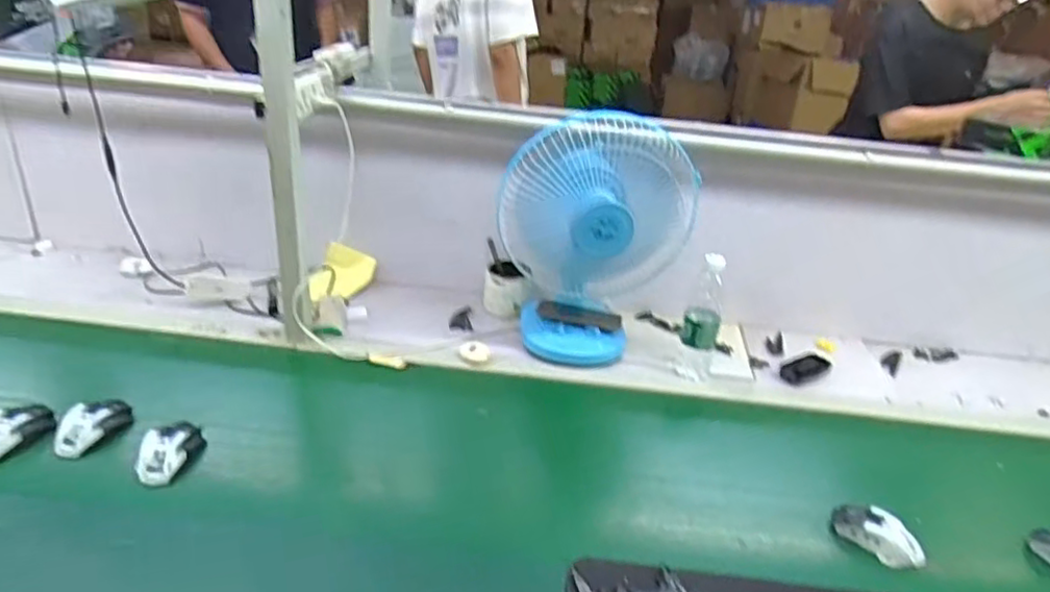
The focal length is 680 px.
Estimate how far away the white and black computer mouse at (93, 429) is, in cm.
97.7
